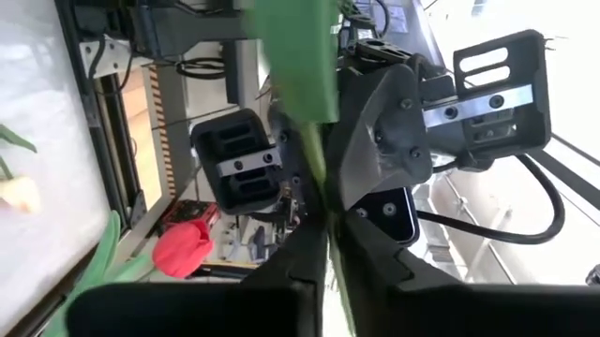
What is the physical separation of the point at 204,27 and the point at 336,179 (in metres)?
0.413

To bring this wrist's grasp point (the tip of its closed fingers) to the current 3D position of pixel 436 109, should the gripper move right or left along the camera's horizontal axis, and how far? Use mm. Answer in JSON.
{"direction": "right", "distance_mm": 60}

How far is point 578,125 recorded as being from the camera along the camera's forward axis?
78.76 inches

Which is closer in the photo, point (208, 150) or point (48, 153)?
point (208, 150)

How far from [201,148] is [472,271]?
11.756ft

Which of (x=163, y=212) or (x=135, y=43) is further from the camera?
(x=163, y=212)

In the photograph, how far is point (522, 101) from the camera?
0.153m

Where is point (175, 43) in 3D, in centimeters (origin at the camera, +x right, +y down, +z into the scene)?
(-18.0, -17.7, 42.0)

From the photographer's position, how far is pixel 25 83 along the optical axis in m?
0.370

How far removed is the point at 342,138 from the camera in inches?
4.88

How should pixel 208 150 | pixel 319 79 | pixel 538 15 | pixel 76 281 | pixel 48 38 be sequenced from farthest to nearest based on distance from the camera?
pixel 538 15 > pixel 76 281 > pixel 48 38 > pixel 208 150 > pixel 319 79

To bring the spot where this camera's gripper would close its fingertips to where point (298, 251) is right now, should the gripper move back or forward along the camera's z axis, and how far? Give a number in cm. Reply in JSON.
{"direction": "back", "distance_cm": 3.8}

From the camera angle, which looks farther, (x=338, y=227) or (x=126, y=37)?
(x=126, y=37)

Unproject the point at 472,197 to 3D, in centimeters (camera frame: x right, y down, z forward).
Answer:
(185.2, 31.0, 330.8)

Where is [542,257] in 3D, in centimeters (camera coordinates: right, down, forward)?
(184.8, 68.5, 232.5)

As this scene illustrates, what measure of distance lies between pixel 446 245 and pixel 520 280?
977 mm

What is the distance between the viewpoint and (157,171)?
2.335 feet

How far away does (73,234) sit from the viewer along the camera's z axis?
475 millimetres

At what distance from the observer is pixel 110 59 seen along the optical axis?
478 mm

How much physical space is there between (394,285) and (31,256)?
1.709 feet

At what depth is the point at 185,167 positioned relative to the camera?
9.361ft

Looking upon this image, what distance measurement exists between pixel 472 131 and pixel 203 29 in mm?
403

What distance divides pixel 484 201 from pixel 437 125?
345.7 centimetres

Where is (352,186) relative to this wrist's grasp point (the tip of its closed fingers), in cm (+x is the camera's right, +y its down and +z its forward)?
(0.9, -1.2, 1.0)

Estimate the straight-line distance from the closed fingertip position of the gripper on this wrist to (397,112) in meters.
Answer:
0.074

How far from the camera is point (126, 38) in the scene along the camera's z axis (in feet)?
1.424

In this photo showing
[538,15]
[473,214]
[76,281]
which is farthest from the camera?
[473,214]
